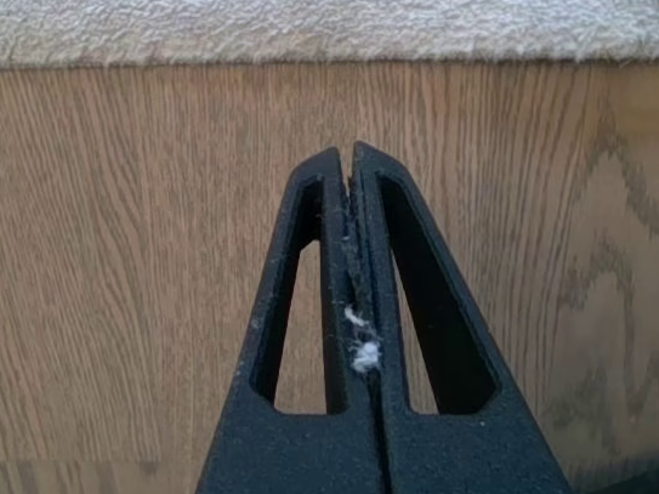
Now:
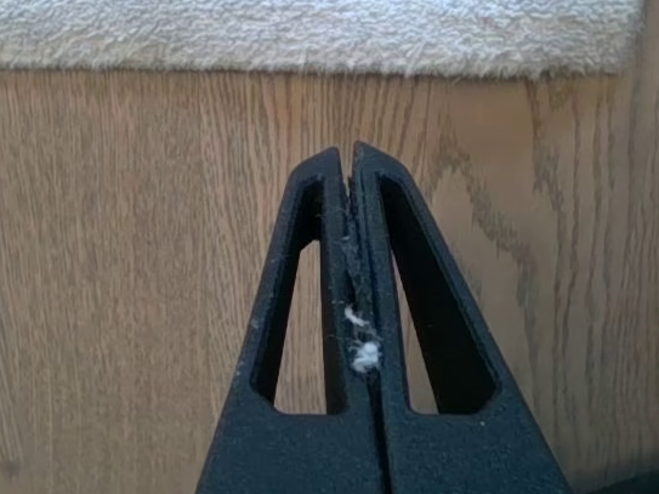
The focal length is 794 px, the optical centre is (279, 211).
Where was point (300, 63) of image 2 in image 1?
[468, 51]
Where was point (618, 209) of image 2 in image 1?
out of view
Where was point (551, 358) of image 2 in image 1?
out of view
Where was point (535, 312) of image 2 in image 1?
out of view
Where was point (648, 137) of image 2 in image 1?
out of view
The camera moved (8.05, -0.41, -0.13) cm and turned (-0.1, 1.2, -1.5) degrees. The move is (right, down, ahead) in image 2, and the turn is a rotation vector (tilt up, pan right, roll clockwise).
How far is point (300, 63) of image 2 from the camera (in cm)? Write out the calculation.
Same point in image 1: (468, 51)
Lens distortion: small
Without the rotation = (468, 51) rotated by (0.1, -1.2, 1.5) degrees = (455, 55)
Parallax in x = 455 - 300 = 155 px
Pixels from centre = 455 - 279 = 176 px
Depth = (focal length * move right - pixels from centre * move ahead) / parallax = (794 * 8.05 - 176 * (-0.13)) / 155 = (6391.7 - (-22.88)) / 155 = 6414.58 / 155 = 41.4 cm
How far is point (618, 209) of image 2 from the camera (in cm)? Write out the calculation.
Same point in image 1: out of view, so can't triangulate
Estimated depth ~ 46.6 cm
